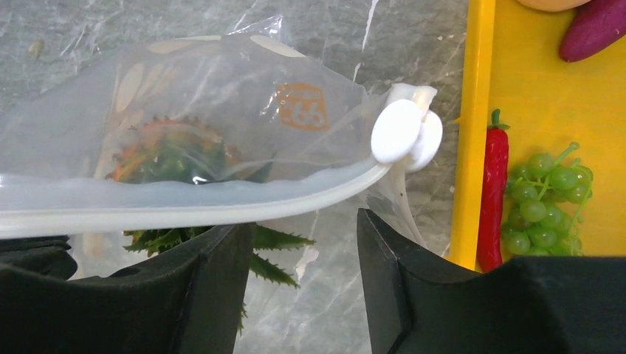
fingertips to the yellow tray at pixel <559, 99> along approach axis (mm): 164
left or right the yellow tray at pixel <559, 99>: right
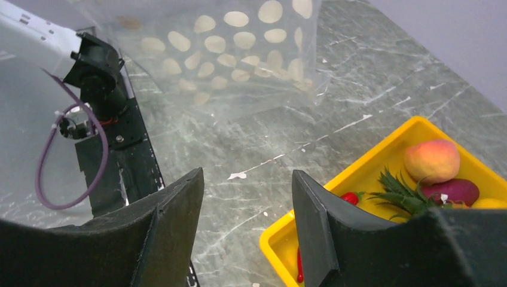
fingertips to the yellow tray at pixel <356, 179> along approach axis (mm): 155
left or right the yellow tray at pixel <356, 179>: right
